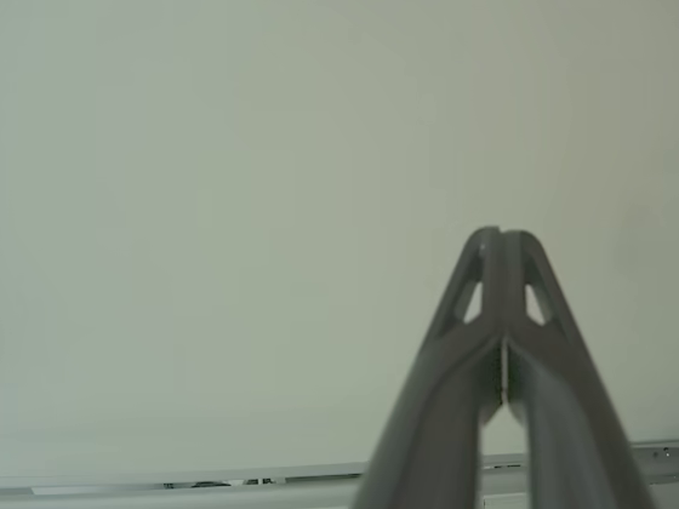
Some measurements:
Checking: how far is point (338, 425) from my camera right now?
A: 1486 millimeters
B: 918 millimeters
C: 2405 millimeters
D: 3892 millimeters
B
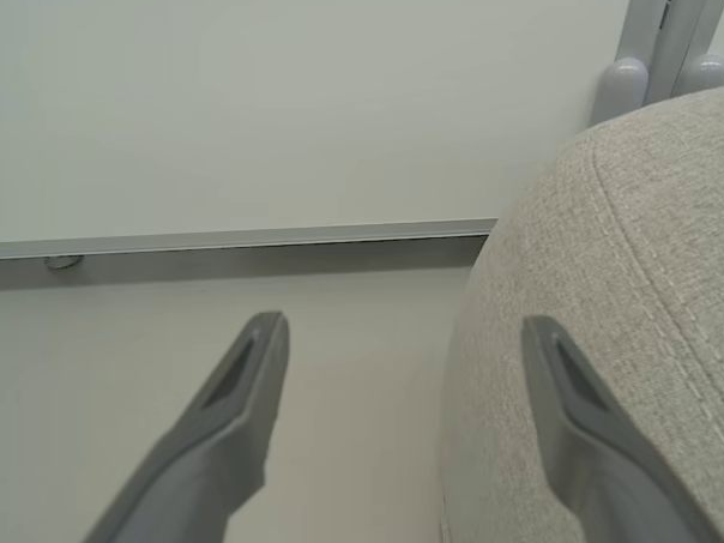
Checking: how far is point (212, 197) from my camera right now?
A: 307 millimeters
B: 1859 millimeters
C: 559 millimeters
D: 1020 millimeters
C
